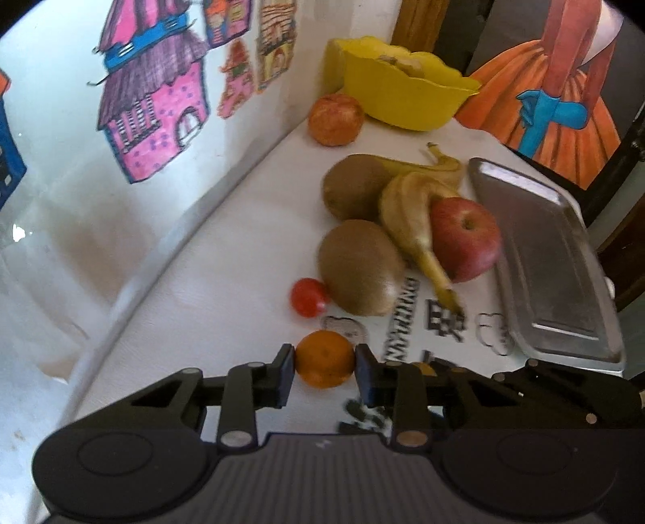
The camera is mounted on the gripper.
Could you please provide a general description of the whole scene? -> A black gripper is positioned at a small orange fruit on a white surface, where other fruit, a small red tomato, a yellow bowl and a metal tray are also placed. Colourful drawings of houses decorate the white surface on the left. A picture showing a figure in an orange skirt with a blue bow stands at the upper right.
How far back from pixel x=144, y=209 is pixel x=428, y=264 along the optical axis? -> I'd say 36mm.
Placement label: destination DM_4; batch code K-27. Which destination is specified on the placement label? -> DM_4
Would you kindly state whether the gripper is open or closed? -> Partly open, around an orange fruit
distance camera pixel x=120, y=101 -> Somewhere near 95mm.
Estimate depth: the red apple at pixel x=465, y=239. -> The camera is 192mm from the red apple at pixel x=465, y=239.
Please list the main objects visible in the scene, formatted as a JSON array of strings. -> ["yellow bowl", "metal tray", "banana", "red apple", "kiwis", "small red tomato", "small orange fruit", "round reddish-orange fruit", "house drawings", "picture of a figure in an orange skirt", "black gripper"]
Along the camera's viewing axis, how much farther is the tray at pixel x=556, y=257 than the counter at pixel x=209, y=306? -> 97mm.
